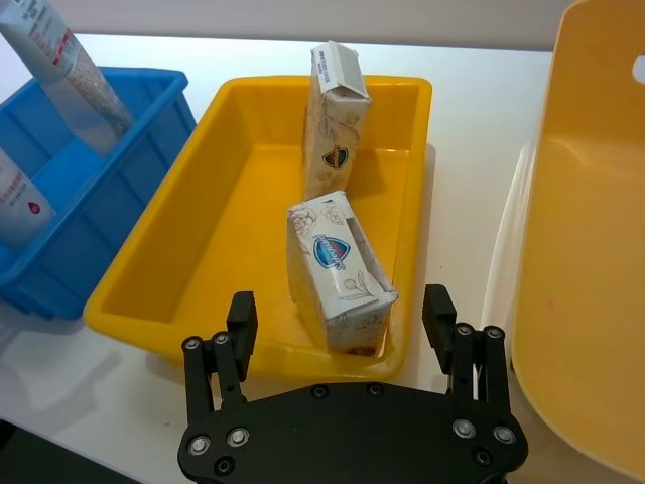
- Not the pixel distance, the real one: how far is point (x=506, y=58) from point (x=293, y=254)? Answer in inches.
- 14.8 inches.
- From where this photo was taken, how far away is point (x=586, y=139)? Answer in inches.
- 13.2 inches.
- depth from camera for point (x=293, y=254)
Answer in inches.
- 7.7 inches.
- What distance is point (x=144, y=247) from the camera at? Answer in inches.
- 10.0 inches.
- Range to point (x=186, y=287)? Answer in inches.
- 11.8 inches.
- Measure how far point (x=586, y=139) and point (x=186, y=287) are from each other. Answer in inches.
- 13.8 inches.
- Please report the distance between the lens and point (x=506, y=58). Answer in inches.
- 16.9 inches.
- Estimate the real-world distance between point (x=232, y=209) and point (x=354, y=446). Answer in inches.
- 10.7 inches.
